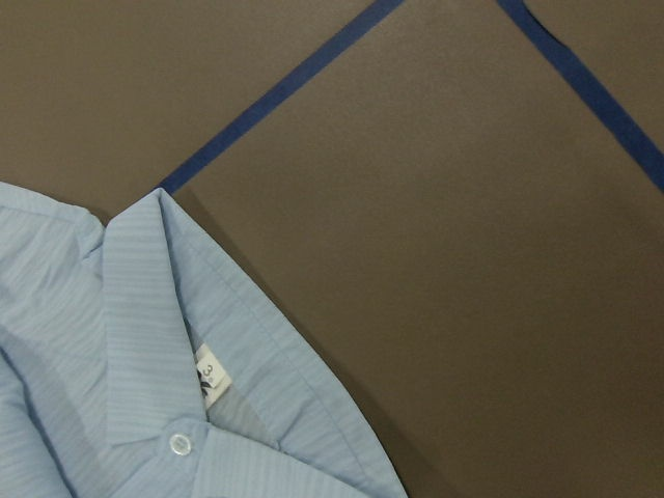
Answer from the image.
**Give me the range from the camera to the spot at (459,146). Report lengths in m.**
0.218 meters

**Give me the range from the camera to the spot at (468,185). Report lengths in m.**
0.216 meters

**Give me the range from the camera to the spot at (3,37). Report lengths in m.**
0.302 meters

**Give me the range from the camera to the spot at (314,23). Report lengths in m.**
0.242 meters

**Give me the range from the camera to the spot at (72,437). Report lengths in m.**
0.264 meters

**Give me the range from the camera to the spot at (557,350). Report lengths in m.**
0.200 meters

